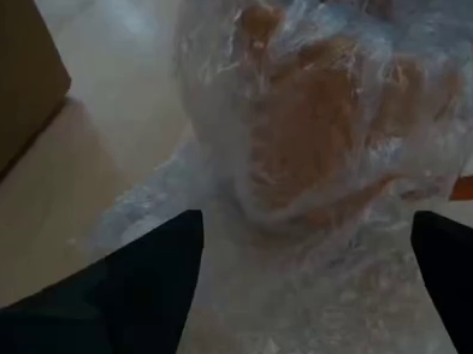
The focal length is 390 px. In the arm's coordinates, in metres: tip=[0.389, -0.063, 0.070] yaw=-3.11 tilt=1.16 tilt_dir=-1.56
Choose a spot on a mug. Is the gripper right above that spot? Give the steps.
Mug: pixel (365, 121)
Going straight down, the gripper lands at: (289, 329)
Error right in the picture ≈ 0.017 m
Error up in the picture ≈ 0.026 m
Picture right, in the arm's axes = (cos(yaw), sin(yaw)) = (cos(-3.11), sin(-3.11)) = (-1.000, -0.032)
Picture up, in the arm's axes = (-sin(yaw), cos(yaw)) = (0.032, -1.000)
Move = error right × picture right + error up × picture up = 0.017 × (-1.000, -0.032) + 0.026 × (0.032, -1.000) = (-0.016, -0.027) m
New position = tip + move = (0.389, -0.063) + (-0.016, -0.027) = (0.373, -0.090) m
Length of the move = √((-0.016)² + (-0.027)²) = 0.031 m
Lined up (within 0.02 m)? 0.031 ≥ 0.02, so no
